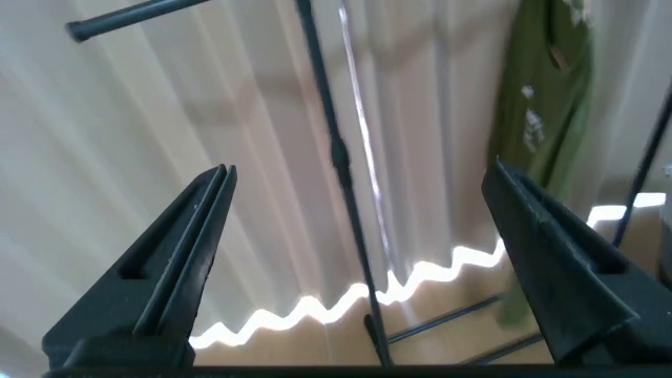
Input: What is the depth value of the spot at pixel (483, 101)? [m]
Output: 0.80 m
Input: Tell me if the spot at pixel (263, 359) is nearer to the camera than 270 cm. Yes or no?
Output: yes
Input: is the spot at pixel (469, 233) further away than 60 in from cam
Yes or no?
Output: no
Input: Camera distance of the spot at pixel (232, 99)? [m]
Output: 0.68 m
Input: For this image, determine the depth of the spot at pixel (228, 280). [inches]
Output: 39 in
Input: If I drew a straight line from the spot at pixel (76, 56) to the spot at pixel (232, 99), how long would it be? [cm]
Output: 27 cm
